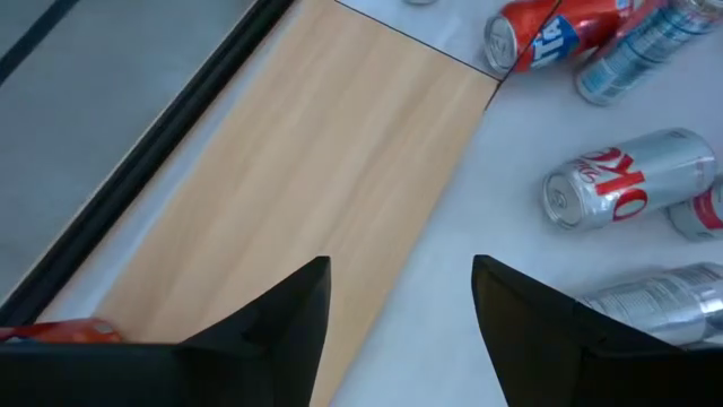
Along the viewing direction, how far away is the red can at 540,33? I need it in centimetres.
Approximately 32.2cm
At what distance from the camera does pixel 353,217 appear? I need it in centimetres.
Approximately 30.3cm
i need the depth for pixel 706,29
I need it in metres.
Approximately 0.264m
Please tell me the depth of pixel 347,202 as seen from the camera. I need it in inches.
Approximately 12.0in
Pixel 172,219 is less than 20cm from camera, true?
No
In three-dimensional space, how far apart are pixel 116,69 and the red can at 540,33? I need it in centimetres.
Approximately 145.0cm
